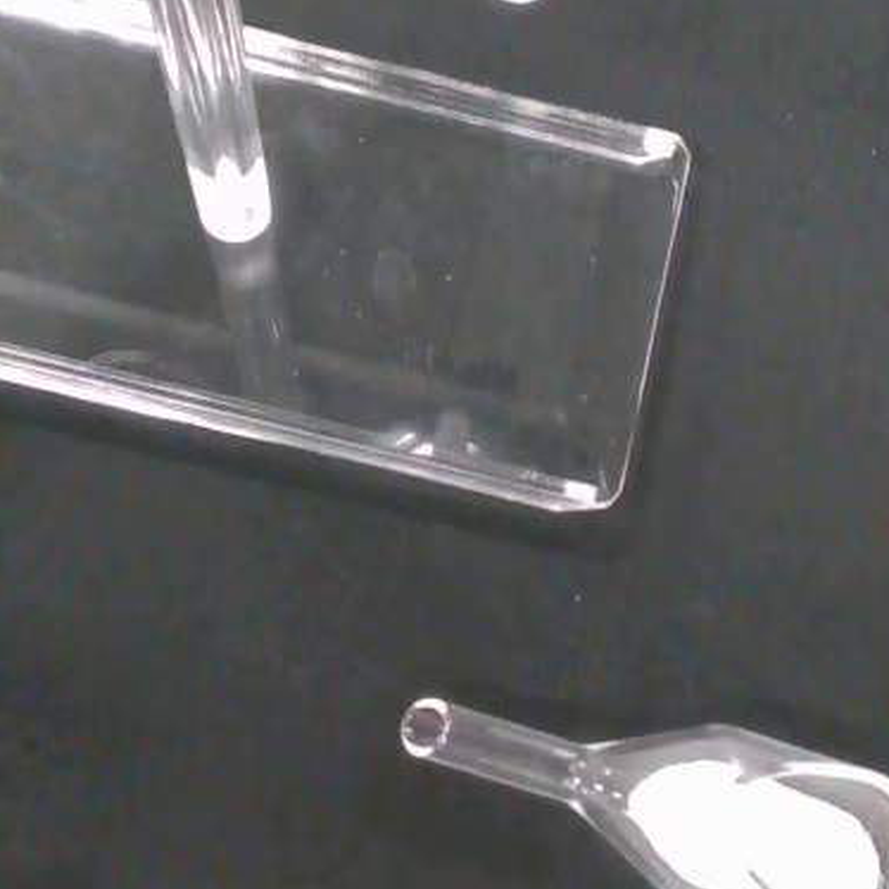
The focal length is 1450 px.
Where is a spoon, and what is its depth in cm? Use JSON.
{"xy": [745, 833], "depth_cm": 28.9}
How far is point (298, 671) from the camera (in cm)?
30.0
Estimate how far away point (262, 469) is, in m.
0.315
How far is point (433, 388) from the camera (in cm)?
32.5
